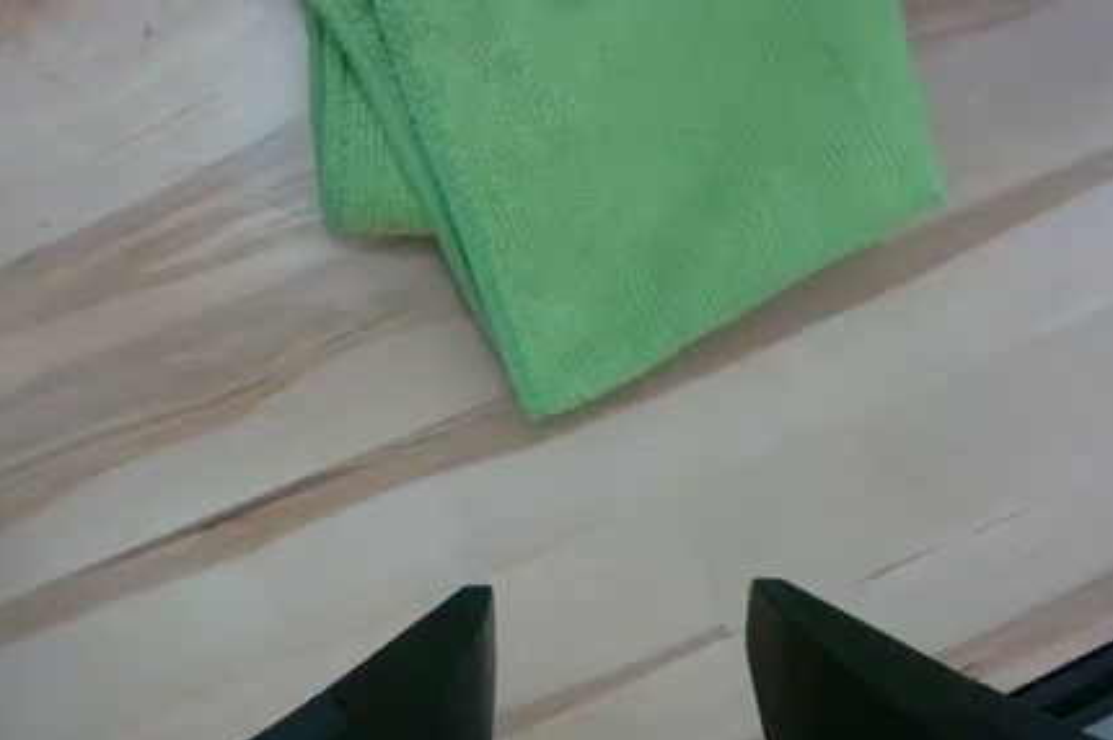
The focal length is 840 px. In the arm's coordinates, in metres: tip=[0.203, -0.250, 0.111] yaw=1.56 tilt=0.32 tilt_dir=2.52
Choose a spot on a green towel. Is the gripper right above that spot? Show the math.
Green towel: at (645, 153)
Where the gripper would land: (498, 506)
Offset right in the picture ≈ 0.035 m
Offset up in the picture ≈ 0.089 m
Picture right, in the arm's axes = (cos(yaw), sin(yaw)) = (cos(1.56), sin(1.56)) = (0.011, 1.000)
Picture up, in the arm's axes = (-sin(yaw), cos(yaw)) = (-1.000, 0.011)
Move = offset right × picture right + offset up × picture up = 0.035 × (0.011, 1.000) + 0.089 × (-1.000, 0.011) = (-0.089, 0.036) m
Target = tip + move = (0.203, -0.250) + (-0.089, 0.036) = (0.114, -0.214) m
Length of the move = √((-0.089)² + 0.036²) = 0.096 m
Lined up (within 0.02 m)? 0.096 ≥ 0.02, so no
